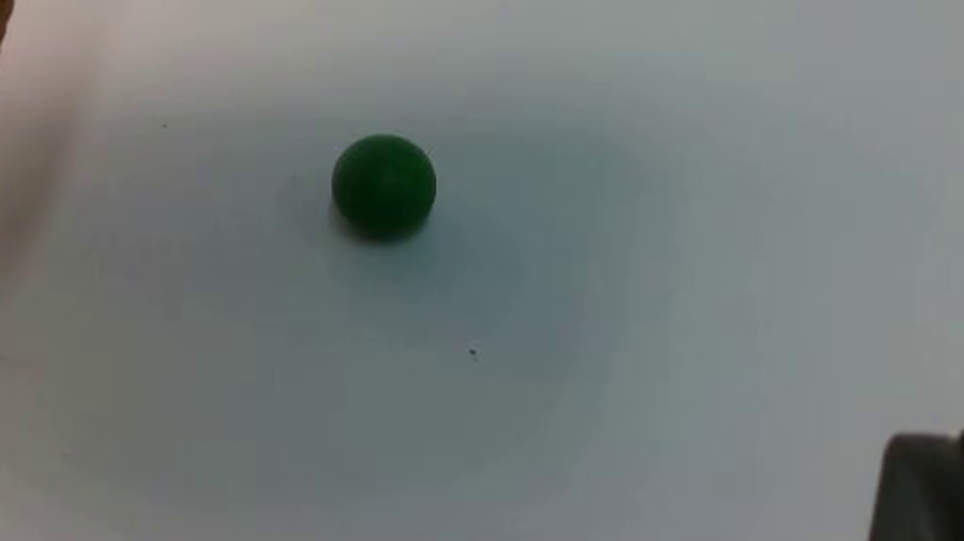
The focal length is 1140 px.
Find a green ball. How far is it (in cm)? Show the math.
Position in the image: (382, 182)
Opposite edges: (332, 187), (435, 187)
Span in pixels = 435 - 332 = 103 px
Real span ≈ 4.3 cm
Distance from the camera = focal length * real span / span in pixels = 1140 * 4.3 / 103 = 47.6 cm
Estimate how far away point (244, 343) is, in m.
0.450
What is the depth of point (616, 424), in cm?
42.6
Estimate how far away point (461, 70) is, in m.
0.563
